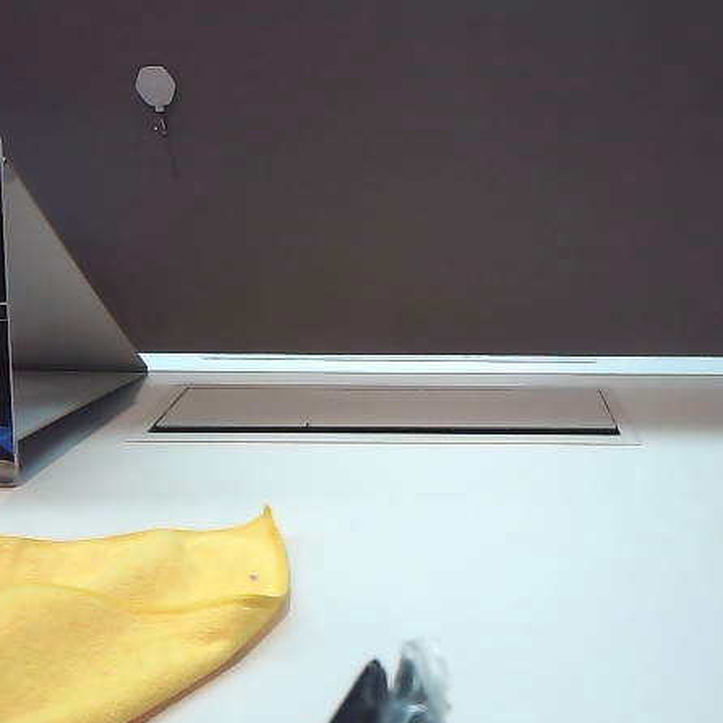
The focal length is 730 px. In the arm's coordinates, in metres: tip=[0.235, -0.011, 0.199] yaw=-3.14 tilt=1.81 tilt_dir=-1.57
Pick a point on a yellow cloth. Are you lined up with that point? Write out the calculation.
Yellow cloth: pixel (83, 634)
Where the gripper would land if lowered vertically: below the picture
Gap right in the picture ≈ -0.169 m
Gap up in the picture ≈ 0.203 m
Picture right, in the arm's axes = (cos(yaw), sin(yaw)) = (cos(-3.14), sin(-3.14)) = (-1.000, -0.002)
Picture up, in the arm's axes = (-sin(yaw), cos(yaw)) = (0.002, -1.000)
Move = gap right · picture right + gap up · picture up = -0.169 · (-1.000, -0.002) + 0.203 · (0.002, -1.000) = (0.169, -0.203) m
New position = tip + move = (0.235, -0.011) + (0.169, -0.203) = (0.404, -0.214) m
Length of the move = √(0.169² + (-0.203)²) = 0.264 m
Lined up (within 0.02 m)? 0.264 ≥ 0.02, so no
